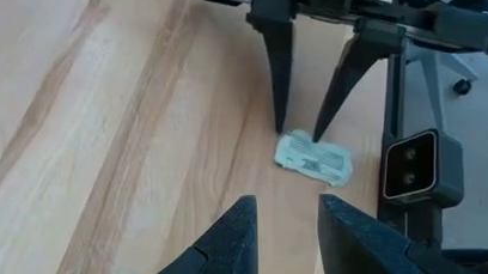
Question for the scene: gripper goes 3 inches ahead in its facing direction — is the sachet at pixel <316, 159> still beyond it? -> yes
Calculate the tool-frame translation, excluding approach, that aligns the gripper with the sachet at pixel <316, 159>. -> right: 1.4 inches and down: 1.9 inches
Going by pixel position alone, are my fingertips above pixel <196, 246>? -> yes
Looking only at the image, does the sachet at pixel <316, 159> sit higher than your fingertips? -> yes
